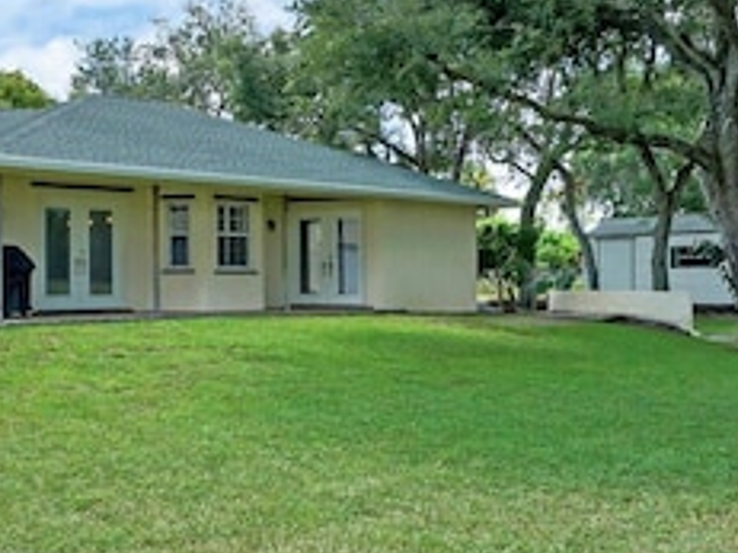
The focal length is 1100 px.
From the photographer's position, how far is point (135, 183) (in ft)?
57.9

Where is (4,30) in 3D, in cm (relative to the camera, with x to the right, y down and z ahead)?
(-1425, -965, 4127)

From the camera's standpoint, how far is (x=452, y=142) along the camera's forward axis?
33.0 meters

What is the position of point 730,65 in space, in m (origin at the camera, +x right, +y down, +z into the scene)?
(5.82, -3.50, 19.30)

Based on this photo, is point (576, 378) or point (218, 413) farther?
point (576, 378)

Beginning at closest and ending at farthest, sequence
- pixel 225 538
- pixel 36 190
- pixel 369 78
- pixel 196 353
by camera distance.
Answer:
pixel 225 538
pixel 196 353
pixel 36 190
pixel 369 78

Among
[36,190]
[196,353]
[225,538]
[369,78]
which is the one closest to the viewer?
[225,538]

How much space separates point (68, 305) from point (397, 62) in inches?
293

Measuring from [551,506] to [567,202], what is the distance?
28.1m

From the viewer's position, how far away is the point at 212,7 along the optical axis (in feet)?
126

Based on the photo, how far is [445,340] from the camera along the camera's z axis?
15.8m

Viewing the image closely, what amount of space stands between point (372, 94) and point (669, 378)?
9.51 m

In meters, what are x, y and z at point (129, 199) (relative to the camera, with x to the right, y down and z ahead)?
(-4.04, -1.29, 18.07)

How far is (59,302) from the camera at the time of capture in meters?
17.2

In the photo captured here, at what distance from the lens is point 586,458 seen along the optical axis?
24.9ft

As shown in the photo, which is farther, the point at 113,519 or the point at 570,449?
the point at 570,449

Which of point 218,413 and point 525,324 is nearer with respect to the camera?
point 218,413

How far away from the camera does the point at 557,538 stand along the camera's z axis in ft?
17.7

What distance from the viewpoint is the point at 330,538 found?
17.2ft

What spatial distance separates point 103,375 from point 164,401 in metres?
1.49

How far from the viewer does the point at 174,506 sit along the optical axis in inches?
225

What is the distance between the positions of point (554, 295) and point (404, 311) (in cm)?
455

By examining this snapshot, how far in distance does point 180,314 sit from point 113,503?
12.3m
